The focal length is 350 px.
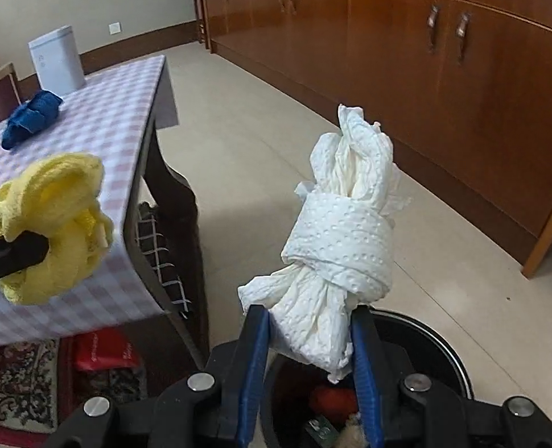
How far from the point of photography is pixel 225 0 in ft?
5.535

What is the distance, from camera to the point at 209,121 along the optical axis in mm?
1379

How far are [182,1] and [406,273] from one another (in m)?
2.654

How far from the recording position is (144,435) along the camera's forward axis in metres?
0.064

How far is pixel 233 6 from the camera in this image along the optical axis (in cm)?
162.0

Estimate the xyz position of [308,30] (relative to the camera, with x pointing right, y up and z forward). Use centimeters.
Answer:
(10.7, 70.6, 113.4)

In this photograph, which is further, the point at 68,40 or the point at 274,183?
the point at 274,183

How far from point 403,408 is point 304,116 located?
1352 mm

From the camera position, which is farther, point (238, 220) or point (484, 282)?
point (238, 220)

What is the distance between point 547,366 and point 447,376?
1.303ft

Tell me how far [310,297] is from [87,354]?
560mm

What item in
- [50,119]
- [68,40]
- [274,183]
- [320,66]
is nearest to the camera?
[50,119]

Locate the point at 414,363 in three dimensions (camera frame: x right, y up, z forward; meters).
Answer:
(0.180, -0.185, 0.408)

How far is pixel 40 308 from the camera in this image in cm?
24.8

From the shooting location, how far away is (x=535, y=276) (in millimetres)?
677

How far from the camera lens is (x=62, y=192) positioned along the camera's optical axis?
0.401 feet

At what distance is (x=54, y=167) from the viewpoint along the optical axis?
11.5cm

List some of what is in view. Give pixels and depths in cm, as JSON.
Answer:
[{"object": "open trash bin", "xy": [445, 345], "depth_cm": 36.0}, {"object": "knotted white paper wad", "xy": [342, 243], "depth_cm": 11.3}]
